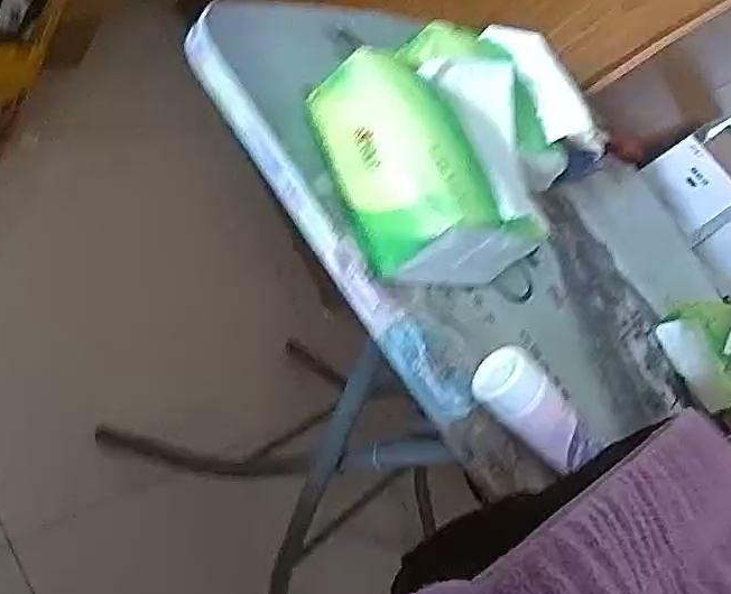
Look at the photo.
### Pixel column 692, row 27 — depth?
30.2 in

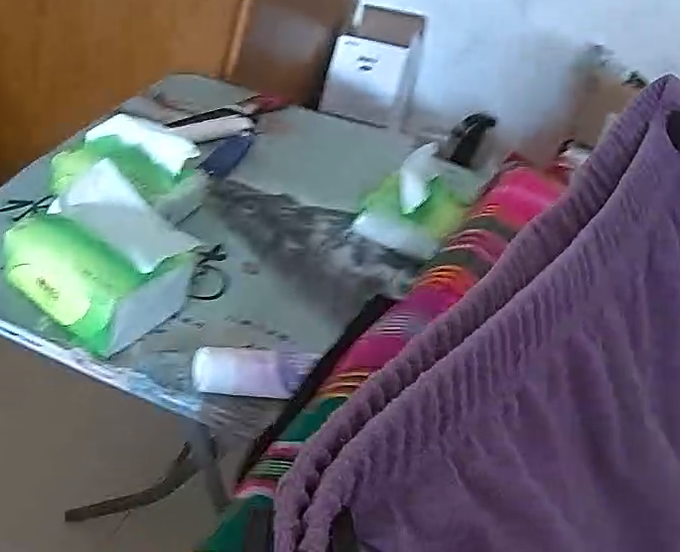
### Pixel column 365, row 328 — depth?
21.3 in

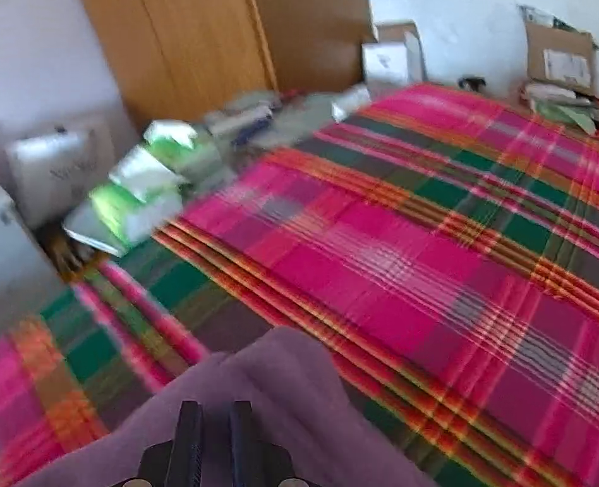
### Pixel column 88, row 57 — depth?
49.4 in

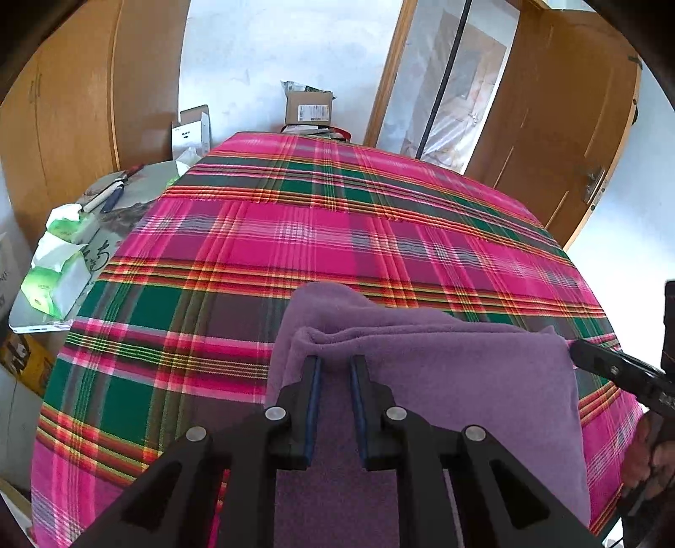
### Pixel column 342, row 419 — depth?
4.4 in

